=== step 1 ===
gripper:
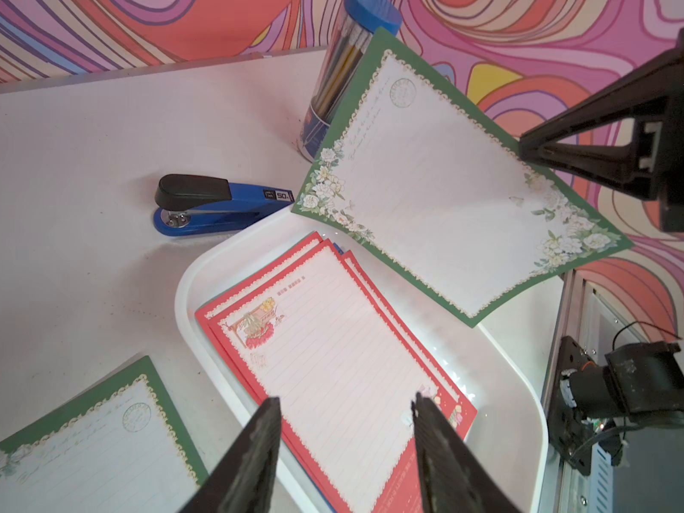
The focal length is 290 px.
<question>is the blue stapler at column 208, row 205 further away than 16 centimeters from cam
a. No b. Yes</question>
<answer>b</answer>
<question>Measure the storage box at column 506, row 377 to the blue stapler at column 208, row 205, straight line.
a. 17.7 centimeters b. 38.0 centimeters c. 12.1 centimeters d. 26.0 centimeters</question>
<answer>b</answer>
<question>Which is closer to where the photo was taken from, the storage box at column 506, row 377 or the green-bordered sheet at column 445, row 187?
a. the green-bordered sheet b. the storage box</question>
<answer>a</answer>
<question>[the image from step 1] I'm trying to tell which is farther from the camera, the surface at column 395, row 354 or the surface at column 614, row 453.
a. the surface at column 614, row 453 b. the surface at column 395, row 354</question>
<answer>a</answer>
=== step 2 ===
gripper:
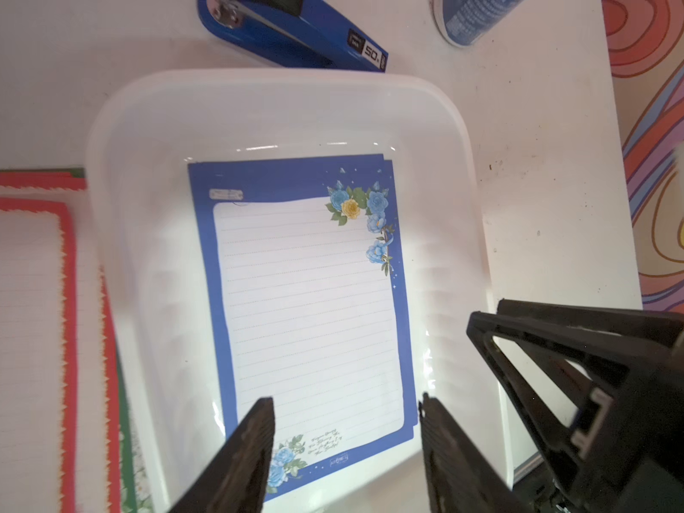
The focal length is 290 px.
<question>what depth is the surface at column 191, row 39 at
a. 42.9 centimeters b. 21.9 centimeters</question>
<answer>b</answer>
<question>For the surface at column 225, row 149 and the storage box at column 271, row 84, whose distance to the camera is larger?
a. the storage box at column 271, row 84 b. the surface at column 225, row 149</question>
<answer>b</answer>
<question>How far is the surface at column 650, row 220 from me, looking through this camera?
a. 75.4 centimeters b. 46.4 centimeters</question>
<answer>b</answer>
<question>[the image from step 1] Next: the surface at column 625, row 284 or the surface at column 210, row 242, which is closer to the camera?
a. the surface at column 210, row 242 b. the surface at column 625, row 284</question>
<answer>a</answer>
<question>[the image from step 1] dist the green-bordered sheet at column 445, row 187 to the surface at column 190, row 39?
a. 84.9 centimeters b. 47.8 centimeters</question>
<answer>b</answer>
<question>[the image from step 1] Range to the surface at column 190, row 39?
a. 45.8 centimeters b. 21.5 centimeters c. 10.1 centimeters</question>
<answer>a</answer>
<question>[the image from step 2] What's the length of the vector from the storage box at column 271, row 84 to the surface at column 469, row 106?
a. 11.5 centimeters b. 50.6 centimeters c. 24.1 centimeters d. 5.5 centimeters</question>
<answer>c</answer>
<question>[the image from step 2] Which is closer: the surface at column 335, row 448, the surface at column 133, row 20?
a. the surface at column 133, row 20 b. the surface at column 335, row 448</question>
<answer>a</answer>
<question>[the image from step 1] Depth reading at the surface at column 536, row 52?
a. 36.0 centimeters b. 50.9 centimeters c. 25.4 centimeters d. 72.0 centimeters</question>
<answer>b</answer>
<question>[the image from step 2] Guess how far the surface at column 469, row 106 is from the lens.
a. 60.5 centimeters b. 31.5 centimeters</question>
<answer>b</answer>
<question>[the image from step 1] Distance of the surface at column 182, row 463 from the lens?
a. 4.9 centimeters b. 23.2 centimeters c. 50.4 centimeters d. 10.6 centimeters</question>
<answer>b</answer>
